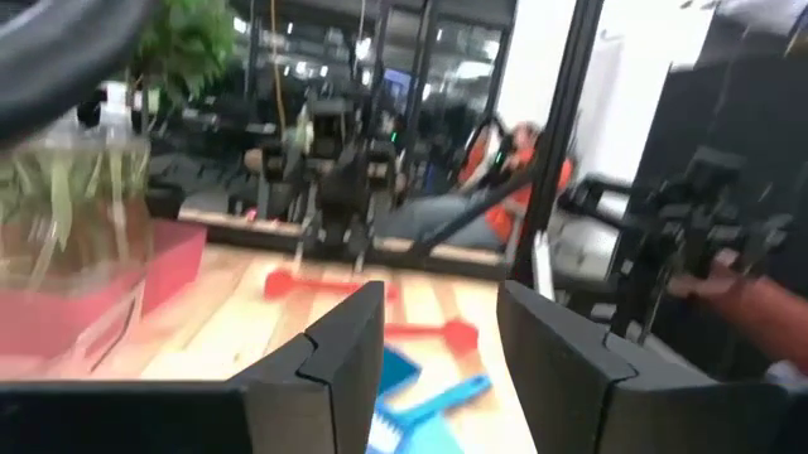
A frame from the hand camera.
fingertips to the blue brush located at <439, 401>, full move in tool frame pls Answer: 21 millimetres right, 233 millimetres down, 217 millimetres forward
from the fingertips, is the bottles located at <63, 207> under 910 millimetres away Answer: Yes
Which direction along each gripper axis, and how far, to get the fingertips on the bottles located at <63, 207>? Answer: 330 millimetres left, 52 millimetres down, 263 millimetres forward
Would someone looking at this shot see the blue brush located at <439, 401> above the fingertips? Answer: No
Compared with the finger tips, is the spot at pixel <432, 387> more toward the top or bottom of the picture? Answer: Bottom
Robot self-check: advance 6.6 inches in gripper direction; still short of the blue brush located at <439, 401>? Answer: Yes
